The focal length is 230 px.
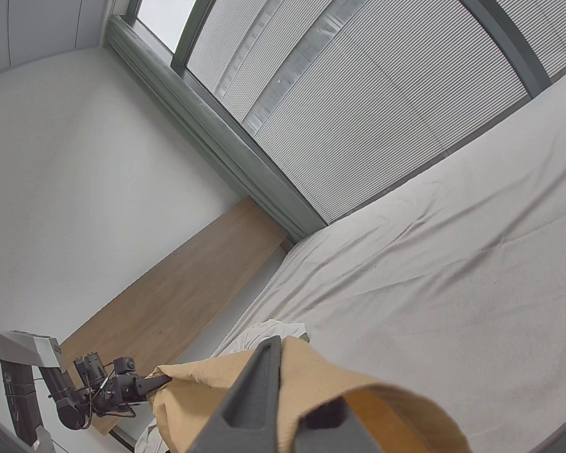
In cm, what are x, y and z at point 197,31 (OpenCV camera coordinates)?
(-57.4, -130.6, 118.0)

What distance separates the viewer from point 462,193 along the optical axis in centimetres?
53.6

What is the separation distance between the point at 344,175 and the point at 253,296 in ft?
2.85

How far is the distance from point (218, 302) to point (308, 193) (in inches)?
33.16

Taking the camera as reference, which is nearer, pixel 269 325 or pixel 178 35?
pixel 269 325

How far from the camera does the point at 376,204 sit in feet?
3.40

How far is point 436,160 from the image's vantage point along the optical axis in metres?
0.95

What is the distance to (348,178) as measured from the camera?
1.25 m

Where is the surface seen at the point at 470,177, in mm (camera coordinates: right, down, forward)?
(558, -142, 554)

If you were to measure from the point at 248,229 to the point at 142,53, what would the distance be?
4.996 feet

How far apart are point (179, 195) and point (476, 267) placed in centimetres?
144.5

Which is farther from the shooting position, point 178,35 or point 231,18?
point 178,35

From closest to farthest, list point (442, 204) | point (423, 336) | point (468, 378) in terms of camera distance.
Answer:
point (468, 378) < point (423, 336) < point (442, 204)

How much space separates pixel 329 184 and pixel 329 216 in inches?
8.46

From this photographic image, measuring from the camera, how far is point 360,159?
45.87 inches

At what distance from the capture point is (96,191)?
103.9cm

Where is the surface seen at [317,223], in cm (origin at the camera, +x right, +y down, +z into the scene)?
(21.8, -1.9, 141.7)

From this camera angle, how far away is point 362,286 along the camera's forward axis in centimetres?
58.4

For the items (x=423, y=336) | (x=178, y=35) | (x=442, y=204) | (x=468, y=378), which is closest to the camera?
(x=468, y=378)

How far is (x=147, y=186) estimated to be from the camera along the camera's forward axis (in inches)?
48.73

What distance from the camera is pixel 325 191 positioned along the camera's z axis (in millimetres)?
1371

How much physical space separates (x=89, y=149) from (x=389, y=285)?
1662mm

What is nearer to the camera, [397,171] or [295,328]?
[295,328]
